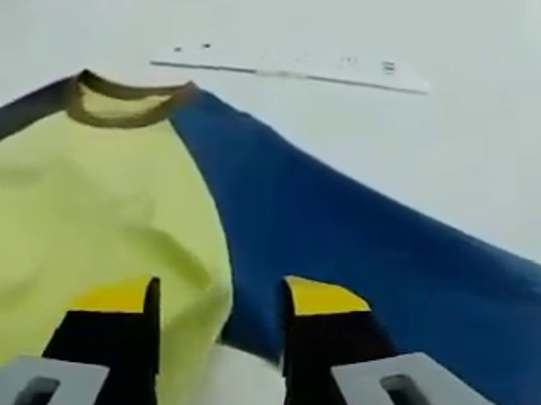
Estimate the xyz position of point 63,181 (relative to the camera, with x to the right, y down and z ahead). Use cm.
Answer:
(-15.4, -1.0, 23.0)

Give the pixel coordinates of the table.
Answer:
[523,127]

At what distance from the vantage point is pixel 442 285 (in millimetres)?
181

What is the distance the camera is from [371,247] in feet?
0.655

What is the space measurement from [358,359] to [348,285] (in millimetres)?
115

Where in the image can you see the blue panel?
(408, 275)

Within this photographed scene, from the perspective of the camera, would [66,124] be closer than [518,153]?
No

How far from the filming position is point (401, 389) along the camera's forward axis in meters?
0.065

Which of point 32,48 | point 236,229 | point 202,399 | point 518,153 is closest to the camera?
point 202,399

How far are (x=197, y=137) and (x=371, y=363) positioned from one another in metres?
0.225

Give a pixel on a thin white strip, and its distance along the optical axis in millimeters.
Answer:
[292,69], 319 millimeters

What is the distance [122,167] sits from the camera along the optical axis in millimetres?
241

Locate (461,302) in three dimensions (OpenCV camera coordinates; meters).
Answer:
(0.109, 0.062, 0.175)

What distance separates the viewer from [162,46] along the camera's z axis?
0.363m

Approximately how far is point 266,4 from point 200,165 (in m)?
0.302

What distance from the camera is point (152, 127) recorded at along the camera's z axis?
27.3cm

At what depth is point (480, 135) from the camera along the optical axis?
0.257 metres

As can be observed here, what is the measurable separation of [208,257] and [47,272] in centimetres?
10.5

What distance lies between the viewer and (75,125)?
0.897ft

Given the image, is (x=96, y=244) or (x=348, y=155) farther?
(x=348, y=155)
